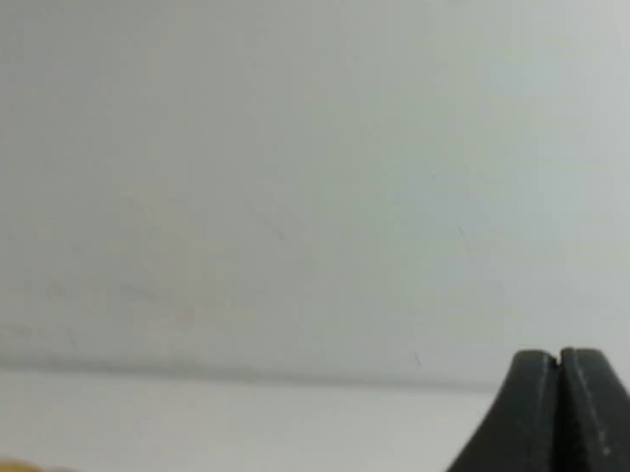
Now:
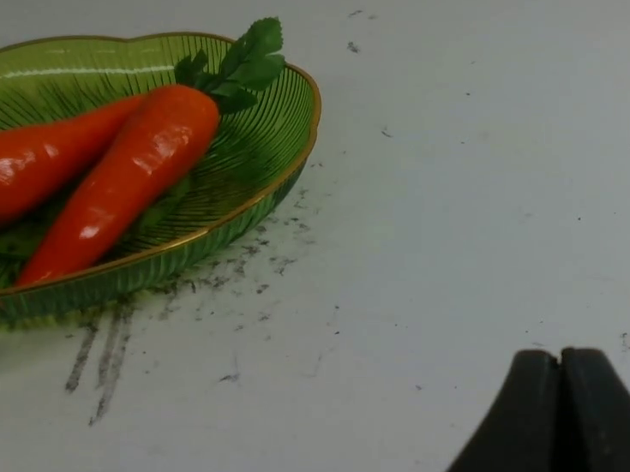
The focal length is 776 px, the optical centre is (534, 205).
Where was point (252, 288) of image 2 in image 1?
out of view
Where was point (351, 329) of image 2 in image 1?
out of view
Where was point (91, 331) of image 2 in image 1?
out of view
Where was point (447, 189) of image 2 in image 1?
hidden
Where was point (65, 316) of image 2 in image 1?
out of view
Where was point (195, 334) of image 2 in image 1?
out of view
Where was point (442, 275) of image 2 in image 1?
out of view
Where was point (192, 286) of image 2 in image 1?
out of view
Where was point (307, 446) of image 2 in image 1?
out of view
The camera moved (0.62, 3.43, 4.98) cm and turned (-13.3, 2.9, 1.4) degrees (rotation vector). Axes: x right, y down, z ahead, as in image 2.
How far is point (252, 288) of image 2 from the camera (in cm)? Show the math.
Same point in image 1: out of view, so can't triangulate
Depth: about 35.5 cm
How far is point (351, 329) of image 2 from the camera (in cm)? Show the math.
Same point in image 1: out of view, so can't triangulate
Depth: about 33.4 cm
